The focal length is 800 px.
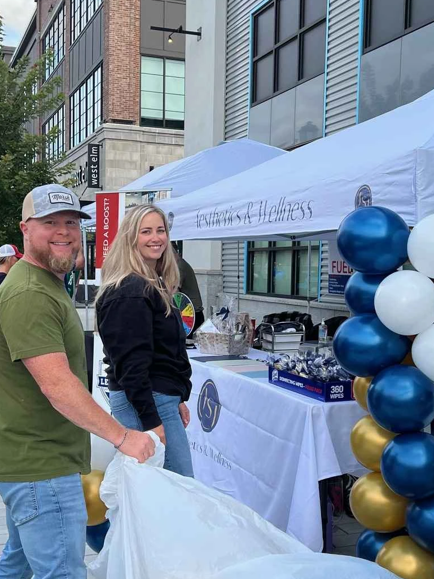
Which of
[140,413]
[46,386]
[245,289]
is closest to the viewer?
[46,386]

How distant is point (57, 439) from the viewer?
270cm

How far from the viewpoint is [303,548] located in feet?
8.79

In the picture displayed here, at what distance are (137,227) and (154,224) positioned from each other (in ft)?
0.27

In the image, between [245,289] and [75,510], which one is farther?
[245,289]

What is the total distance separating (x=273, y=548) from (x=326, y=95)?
11029 millimetres

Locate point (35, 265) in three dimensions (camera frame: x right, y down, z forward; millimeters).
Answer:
(-605, -79, 2711)

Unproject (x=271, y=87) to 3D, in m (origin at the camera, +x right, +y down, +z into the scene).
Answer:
(1.01, -3.76, 15.04)

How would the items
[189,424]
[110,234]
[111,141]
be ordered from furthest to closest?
[111,141]
[110,234]
[189,424]

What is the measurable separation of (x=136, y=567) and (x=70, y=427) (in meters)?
0.54

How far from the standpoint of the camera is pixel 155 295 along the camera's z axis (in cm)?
349

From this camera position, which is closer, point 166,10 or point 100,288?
point 100,288

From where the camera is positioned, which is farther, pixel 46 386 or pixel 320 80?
pixel 320 80

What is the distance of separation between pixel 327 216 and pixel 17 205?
1101 centimetres

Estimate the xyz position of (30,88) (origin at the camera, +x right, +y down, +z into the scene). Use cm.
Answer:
(-345, -372, 1522)

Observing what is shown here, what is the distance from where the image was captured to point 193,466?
560 centimetres

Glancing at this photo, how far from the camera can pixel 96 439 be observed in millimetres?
6903

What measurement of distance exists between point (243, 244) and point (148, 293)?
12.6m

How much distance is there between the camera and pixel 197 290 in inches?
327

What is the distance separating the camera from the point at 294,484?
4.27 meters

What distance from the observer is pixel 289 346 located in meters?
5.45

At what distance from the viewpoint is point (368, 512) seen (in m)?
3.48

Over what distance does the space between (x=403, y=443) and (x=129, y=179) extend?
27.6m
